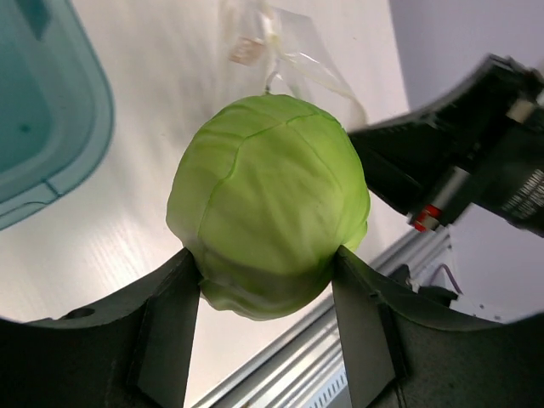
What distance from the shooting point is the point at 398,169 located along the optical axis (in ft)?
0.73

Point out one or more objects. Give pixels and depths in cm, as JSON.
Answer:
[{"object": "pale green cabbage", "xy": [268, 204], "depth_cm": 11.7}, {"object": "translucent blue tray", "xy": [81, 153], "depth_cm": 25.6}]

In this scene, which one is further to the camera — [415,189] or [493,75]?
[415,189]

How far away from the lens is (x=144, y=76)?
361 mm

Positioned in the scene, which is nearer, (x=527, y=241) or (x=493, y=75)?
(x=493, y=75)

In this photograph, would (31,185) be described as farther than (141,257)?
No

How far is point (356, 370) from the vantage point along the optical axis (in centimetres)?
9.7

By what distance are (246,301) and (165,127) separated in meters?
0.30

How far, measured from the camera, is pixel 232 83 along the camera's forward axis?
0.43 m

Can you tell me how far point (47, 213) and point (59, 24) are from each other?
0.16 metres

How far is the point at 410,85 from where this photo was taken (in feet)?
2.31

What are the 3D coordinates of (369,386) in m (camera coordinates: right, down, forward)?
(0.025, 0.046, 0.085)

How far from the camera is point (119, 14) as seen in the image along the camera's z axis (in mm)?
344

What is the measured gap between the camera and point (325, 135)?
0.14 meters

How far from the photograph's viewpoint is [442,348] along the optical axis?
50 millimetres

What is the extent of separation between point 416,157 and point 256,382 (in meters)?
0.39

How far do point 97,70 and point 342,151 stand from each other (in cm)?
22.4

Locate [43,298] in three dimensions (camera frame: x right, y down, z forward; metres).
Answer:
(-0.215, 0.086, 0.307)
